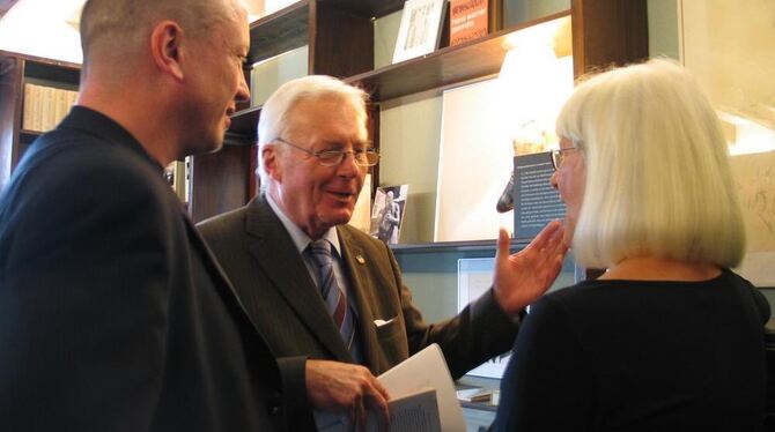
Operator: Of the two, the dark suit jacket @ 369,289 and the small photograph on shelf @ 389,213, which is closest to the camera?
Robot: dark suit jacket
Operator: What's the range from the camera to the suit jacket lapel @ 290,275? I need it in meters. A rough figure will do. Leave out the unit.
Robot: 1.6
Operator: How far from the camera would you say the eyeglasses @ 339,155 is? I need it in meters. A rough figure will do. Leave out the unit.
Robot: 1.7
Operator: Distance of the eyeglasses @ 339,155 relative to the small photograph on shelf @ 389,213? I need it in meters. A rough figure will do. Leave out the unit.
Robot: 0.6
